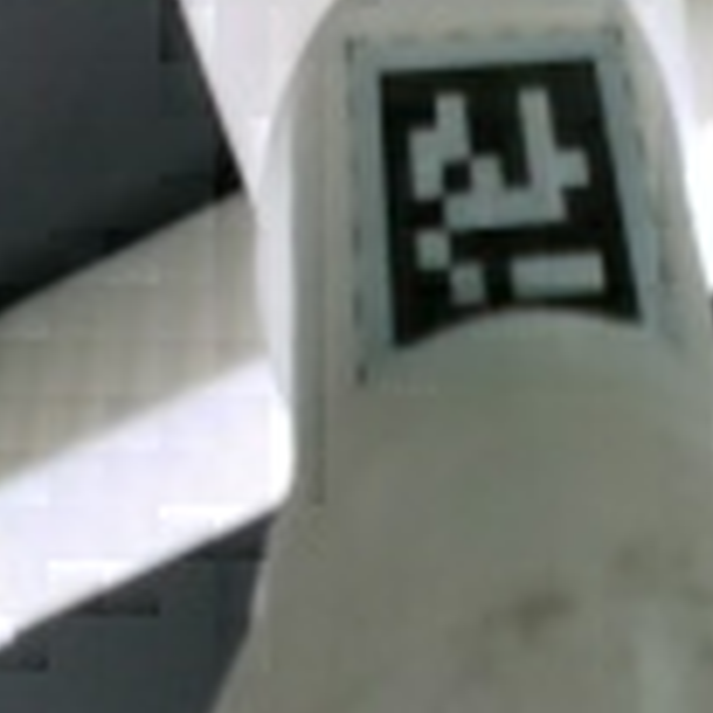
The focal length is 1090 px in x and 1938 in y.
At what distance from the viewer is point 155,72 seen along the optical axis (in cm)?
21.1

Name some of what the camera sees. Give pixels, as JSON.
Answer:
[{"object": "bulb", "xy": [536, 647]}]

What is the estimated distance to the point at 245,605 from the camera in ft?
0.87

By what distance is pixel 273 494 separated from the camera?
20.8 cm

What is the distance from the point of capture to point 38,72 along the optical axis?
0.21 meters

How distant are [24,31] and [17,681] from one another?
10.4 centimetres

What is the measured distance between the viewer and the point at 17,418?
0.21m

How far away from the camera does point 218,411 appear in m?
0.20

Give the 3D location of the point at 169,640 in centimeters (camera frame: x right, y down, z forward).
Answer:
(-4.4, 3.8, 26.9)

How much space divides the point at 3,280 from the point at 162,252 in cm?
3.3

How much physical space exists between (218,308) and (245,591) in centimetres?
6.8

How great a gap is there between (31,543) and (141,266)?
0.04 meters

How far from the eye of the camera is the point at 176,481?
207 mm

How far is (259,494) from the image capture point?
20.8 centimetres

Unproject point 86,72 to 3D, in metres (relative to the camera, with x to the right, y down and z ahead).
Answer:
(-0.049, -0.029, 0.211)
